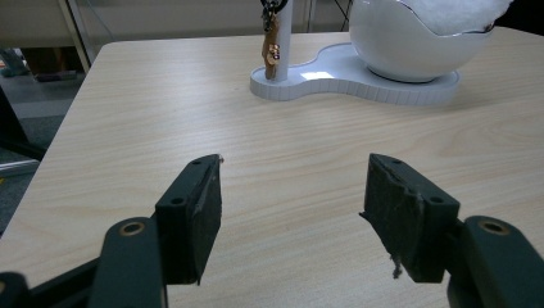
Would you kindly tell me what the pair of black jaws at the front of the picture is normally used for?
Gripping and picking up objects

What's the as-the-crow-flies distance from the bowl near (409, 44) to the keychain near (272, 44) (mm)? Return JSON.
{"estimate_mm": 124}

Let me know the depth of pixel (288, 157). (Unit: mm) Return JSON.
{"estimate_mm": 205}

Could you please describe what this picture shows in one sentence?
Two dark gripper fingers reach over a light wooden table, with a white bowl-like container on a white stand and a small brown charm hanging beside it.

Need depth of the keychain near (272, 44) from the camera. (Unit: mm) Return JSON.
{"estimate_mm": 259}

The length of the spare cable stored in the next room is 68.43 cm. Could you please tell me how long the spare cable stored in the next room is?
The spare cable is 68.43 cm long.

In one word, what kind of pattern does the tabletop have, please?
Woodgrain

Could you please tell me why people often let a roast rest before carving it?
Resting helps the meat hold on to its juices, so it stays moist when carved.

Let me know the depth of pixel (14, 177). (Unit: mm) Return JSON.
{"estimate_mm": 1063}

